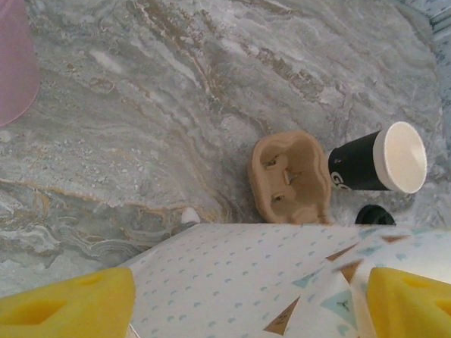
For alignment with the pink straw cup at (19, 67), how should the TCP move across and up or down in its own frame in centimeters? left by 15.3 / up by 5.0
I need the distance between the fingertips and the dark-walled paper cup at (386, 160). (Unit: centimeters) 29.4
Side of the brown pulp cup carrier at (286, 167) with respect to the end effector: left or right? right
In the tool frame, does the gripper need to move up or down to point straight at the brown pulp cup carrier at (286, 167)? down
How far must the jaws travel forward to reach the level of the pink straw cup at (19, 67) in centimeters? 13.5
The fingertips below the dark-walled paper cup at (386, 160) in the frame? yes
